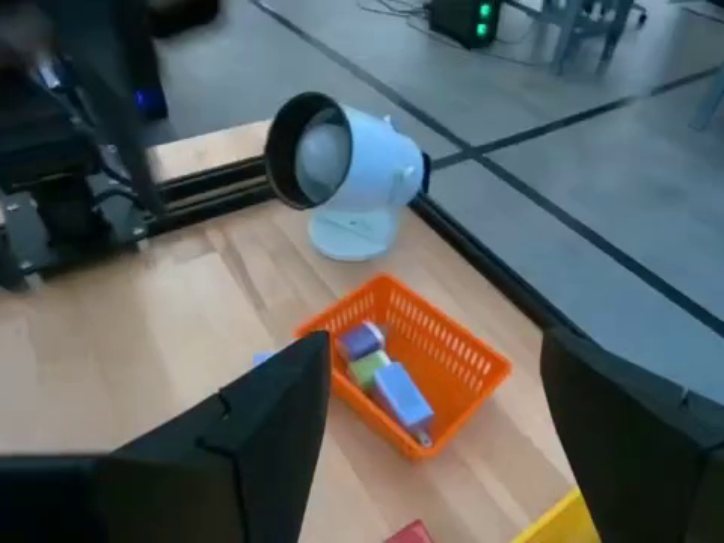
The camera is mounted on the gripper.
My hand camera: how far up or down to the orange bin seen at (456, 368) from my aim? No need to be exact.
down 19 centimetres
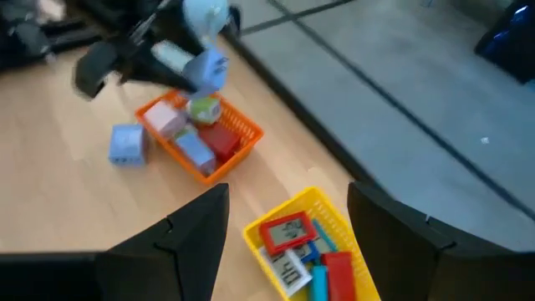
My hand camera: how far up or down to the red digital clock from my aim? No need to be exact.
down 15 centimetres
